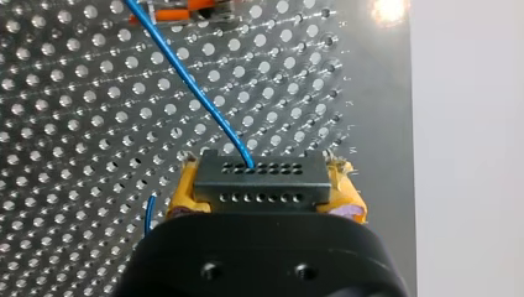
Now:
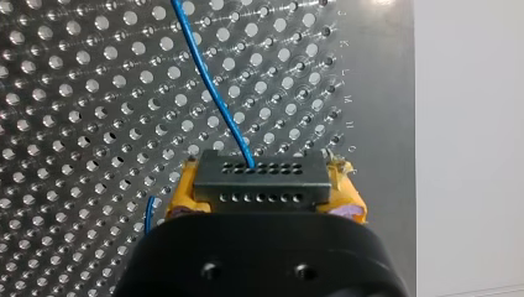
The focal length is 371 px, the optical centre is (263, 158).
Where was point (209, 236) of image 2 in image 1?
on the gripper
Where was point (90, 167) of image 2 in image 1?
[87, 172]
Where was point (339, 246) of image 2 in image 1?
on the gripper
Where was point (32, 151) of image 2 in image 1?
[34, 157]
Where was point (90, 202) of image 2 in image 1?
[87, 204]
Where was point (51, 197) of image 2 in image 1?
[51, 199]
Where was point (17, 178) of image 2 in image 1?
[21, 182]
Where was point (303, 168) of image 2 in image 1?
on the gripper
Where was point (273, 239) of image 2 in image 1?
on the gripper
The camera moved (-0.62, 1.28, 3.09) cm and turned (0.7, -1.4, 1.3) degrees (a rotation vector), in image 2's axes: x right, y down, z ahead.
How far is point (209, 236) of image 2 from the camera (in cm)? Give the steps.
Match in image 1: it moves with the camera, so can't triangulate
Depth ≈ 8.4 cm
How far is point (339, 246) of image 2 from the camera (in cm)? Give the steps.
Match in image 1: it moves with the camera, so can't triangulate
Depth ≈ 8.1 cm
